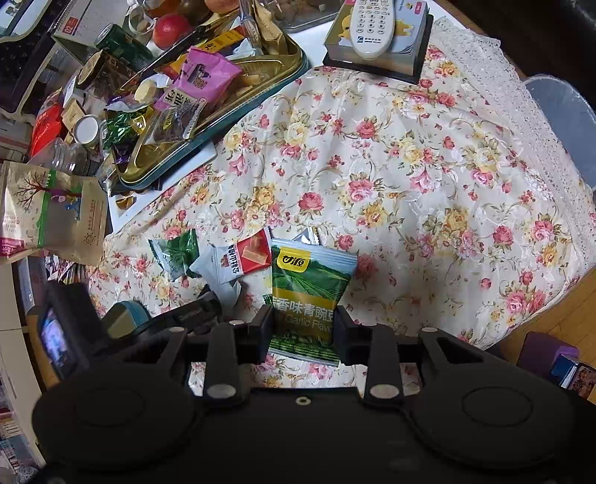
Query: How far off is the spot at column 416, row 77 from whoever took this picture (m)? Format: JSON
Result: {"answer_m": 0.276}
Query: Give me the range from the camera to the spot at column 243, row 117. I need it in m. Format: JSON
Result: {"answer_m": 0.315}
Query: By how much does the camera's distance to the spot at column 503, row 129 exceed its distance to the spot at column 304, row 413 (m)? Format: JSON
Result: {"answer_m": 0.187}
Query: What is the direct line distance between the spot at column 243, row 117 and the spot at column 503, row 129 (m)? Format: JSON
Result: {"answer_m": 0.316}
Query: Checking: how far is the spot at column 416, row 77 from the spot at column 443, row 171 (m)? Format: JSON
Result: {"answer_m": 0.128}
